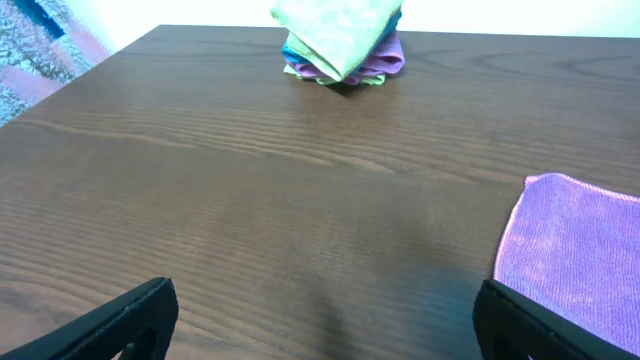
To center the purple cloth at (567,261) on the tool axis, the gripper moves 18.4 centimetres right and 8.8 centimetres down.
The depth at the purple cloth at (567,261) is 24.0 centimetres.
